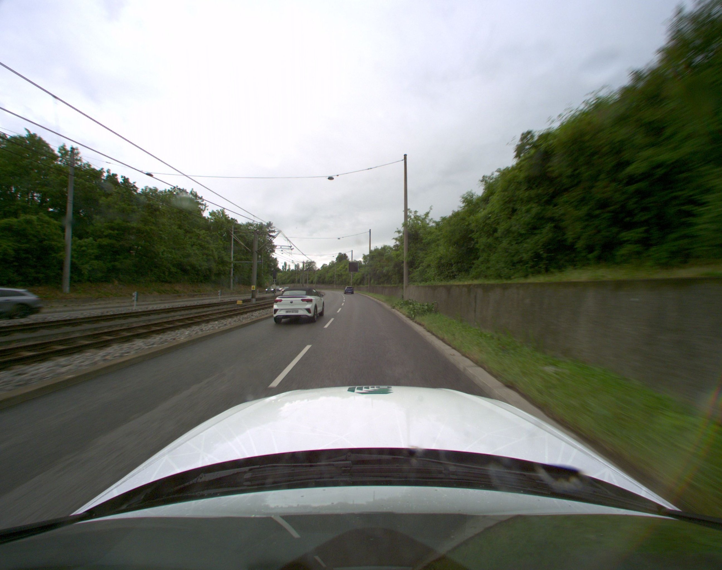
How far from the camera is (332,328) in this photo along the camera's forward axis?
976 centimetres

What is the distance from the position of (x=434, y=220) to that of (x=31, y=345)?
14.1m

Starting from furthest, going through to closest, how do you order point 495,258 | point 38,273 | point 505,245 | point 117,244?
point 117,244 → point 38,273 → point 495,258 → point 505,245

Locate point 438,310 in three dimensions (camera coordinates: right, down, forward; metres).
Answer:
(3.17, 1.17, 11.80)

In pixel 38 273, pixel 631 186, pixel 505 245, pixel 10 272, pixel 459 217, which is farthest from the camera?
pixel 38 273

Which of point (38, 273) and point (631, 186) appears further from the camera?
point (38, 273)

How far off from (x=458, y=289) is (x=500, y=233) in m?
2.31

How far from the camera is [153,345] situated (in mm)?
6781

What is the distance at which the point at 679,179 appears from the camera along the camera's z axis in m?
3.38

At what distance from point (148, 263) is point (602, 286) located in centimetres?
3608

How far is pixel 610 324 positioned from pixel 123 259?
115 feet

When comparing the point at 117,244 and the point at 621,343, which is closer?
the point at 621,343

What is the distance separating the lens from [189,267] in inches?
1374

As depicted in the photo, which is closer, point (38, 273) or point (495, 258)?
point (495, 258)

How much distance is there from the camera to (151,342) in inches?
281

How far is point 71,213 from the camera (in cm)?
2570

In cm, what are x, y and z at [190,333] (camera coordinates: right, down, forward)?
(-550, 154, 849)

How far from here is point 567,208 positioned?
6.06 m

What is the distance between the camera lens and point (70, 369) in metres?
4.75

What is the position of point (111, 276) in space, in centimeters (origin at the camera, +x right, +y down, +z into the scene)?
(-2395, -64, 2541)

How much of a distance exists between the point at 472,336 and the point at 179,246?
38.9m

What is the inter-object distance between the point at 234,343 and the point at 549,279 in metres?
7.97

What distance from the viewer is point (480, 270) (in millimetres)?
9792
